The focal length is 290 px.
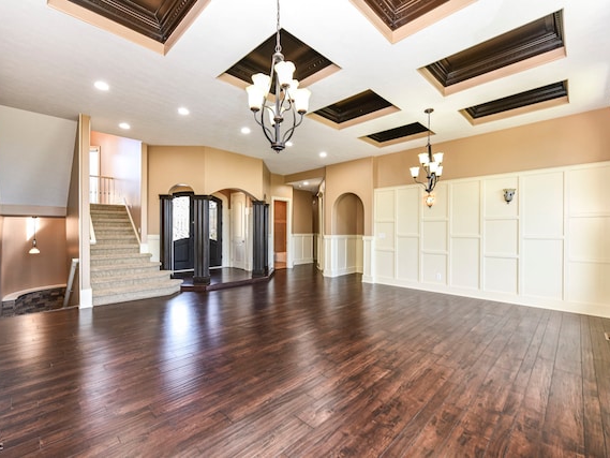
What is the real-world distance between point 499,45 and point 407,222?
366 centimetres

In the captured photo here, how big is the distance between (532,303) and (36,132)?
893cm

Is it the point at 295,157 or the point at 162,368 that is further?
the point at 295,157

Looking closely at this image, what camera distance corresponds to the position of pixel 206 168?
6.13m

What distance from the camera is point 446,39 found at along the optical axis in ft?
9.01

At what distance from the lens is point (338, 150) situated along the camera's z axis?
6.41m

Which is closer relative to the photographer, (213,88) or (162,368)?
(162,368)

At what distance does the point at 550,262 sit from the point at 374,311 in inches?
116

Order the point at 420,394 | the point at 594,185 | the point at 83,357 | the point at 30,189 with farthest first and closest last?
the point at 30,189 → the point at 594,185 → the point at 83,357 → the point at 420,394

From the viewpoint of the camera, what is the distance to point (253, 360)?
2.73 meters

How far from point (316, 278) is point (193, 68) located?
214 inches

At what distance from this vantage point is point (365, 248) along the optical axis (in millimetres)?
7022

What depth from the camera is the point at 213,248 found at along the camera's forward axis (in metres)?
8.51

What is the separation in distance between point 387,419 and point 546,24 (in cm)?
389

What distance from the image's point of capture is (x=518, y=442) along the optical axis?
5.78 ft

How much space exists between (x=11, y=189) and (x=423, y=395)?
8061 millimetres

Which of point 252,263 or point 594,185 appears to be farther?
point 252,263

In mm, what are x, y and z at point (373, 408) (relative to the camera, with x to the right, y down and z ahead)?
(483, 1268, 2053)

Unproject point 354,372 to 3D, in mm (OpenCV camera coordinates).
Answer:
(429, 1262, 2542)

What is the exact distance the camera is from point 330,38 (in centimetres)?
271

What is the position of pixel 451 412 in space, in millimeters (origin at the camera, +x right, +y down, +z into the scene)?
(1018, 1275, 2031)

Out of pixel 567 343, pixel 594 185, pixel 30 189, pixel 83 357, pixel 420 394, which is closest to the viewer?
pixel 420 394

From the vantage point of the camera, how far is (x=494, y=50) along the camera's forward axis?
3300mm
